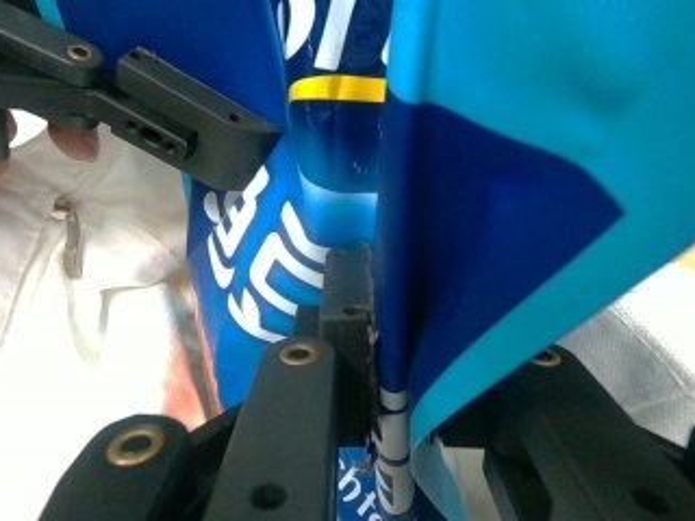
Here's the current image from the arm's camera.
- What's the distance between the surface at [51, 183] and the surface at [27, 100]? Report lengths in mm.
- Between the surface at [51, 183] and the surface at [27, 100], the distance is 107 millimetres.
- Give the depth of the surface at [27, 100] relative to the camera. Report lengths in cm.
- Relative to the camera, the surface at [27, 100] sits at a depth of 11 centimetres.
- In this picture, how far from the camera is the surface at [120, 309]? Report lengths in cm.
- From the viewpoint of this photo, the surface at [120, 309] is 21 centimetres away.
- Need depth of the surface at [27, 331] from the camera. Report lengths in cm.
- The range from the camera to the surface at [27, 331] is 19 centimetres.
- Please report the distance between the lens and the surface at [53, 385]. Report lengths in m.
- Along the camera's viewing axis, the surface at [53, 385] is 0.18 metres out.
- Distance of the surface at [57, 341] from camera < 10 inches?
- Yes
